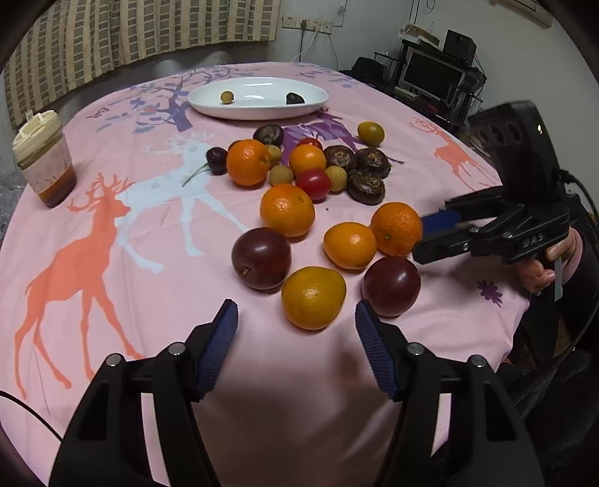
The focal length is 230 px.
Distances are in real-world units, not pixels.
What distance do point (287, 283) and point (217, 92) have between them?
17.39 inches

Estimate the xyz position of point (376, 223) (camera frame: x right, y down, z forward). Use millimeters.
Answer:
(62, -18, 172)

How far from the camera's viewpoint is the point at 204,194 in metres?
0.203

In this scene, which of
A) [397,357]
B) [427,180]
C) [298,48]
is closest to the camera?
[397,357]

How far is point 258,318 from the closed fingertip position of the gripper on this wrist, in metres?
0.027

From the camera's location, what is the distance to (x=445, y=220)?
0.181m

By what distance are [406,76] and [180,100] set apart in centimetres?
159.9

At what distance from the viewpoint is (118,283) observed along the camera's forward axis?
5.35 inches

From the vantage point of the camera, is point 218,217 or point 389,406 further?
point 218,217

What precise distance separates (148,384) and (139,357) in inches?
2.82

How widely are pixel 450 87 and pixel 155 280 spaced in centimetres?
148.8

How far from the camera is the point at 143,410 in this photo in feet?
0.291

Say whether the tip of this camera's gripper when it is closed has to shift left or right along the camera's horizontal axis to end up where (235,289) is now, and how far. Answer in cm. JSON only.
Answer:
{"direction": "left", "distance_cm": 4.1}

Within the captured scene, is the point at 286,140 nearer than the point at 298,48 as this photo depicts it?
Yes

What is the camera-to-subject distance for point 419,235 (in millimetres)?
164

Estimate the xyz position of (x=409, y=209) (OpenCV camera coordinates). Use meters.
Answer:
(0.088, -0.029, 0.164)

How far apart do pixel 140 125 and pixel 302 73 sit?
1.744 feet

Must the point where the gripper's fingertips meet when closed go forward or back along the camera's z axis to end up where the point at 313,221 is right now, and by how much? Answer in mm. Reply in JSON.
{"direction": "forward", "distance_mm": 50}

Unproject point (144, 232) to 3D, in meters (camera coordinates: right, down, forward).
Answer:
(-0.131, -0.013, 0.167)

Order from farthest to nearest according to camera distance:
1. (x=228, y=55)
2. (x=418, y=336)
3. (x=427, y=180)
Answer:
(x=228, y=55) > (x=427, y=180) > (x=418, y=336)

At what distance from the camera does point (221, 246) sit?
0.557ft

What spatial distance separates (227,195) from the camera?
20.5 centimetres

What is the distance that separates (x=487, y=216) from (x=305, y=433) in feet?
0.753

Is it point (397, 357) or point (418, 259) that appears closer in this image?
point (397, 357)

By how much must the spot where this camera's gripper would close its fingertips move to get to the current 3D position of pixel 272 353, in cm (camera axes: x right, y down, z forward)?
(-1.4, 2.8, -0.4)

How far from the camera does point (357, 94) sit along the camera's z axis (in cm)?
47.8

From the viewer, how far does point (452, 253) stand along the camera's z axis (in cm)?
13.2
